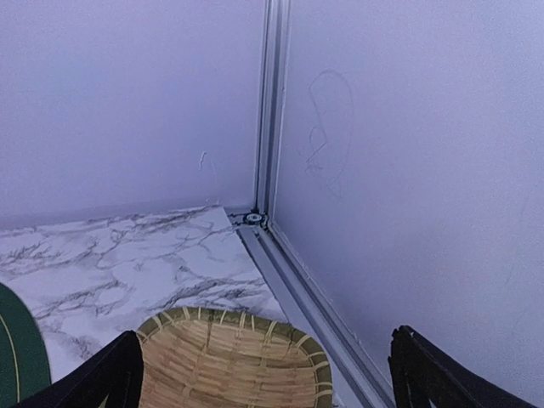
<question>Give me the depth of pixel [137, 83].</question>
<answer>That's 399mm.</answer>
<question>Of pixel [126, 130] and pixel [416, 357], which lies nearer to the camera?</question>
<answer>Going with pixel [416, 357].</answer>
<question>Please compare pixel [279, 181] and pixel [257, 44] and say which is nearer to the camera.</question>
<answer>Pixel [257, 44] is nearer the lens.</answer>
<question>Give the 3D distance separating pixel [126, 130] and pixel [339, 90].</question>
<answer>327mm or so.</answer>
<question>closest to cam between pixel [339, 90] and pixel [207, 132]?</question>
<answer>Pixel [339, 90], I think.</answer>
